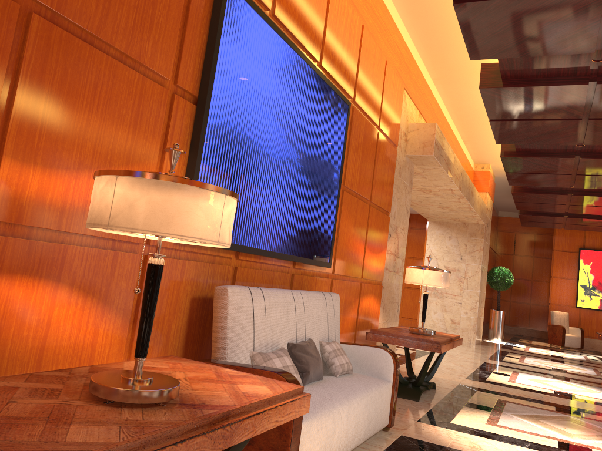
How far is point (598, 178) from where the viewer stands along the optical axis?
8738mm

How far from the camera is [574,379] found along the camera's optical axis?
8066 millimetres

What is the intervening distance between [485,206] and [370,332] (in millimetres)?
7867

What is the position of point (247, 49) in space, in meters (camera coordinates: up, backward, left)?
(0.90, -3.03, 0.31)

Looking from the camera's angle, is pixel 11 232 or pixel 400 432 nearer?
pixel 11 232

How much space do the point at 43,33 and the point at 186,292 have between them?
55.6 inches

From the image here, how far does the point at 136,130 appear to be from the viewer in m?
2.35

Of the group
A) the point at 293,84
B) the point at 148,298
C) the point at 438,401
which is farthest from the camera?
the point at 438,401

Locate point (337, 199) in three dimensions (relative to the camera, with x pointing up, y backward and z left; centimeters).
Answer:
(4, -442, -31)

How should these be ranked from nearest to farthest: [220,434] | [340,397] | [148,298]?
[220,434] < [148,298] < [340,397]

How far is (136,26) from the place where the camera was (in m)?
2.31

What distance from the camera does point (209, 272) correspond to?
2.91 m

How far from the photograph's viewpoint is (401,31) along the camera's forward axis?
20.4 feet

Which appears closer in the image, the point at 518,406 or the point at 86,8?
the point at 86,8

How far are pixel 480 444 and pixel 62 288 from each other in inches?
124

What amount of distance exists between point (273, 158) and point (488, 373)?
5.64 meters

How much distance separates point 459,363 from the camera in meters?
8.17

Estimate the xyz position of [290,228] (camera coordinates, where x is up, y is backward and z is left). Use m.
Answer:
(-0.17, -3.67, 0.07)

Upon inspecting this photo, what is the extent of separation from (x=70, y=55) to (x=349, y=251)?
3364mm

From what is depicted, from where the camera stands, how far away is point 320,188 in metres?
4.10

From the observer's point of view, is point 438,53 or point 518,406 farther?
point 438,53

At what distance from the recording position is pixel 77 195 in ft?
6.82

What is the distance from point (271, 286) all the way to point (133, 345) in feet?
4.29
